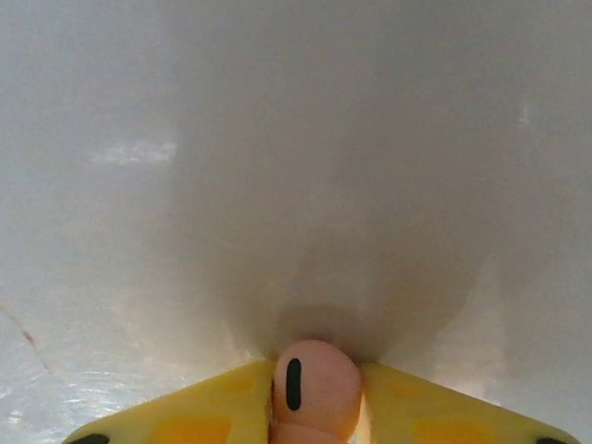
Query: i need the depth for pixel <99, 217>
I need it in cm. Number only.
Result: 7.0
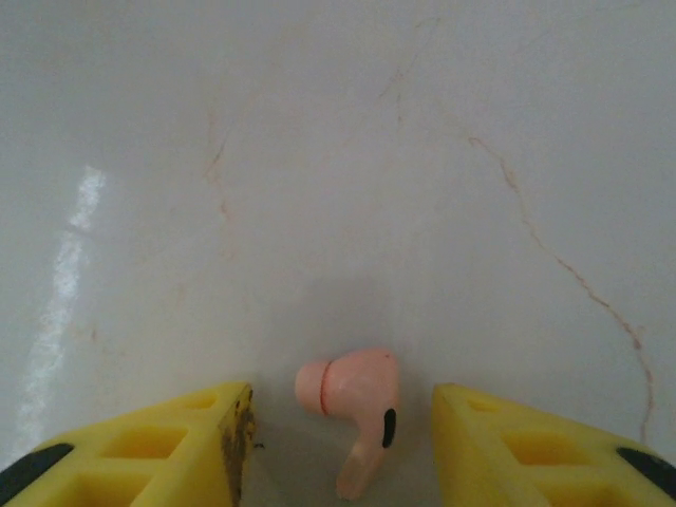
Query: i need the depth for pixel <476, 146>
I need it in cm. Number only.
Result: 10.6
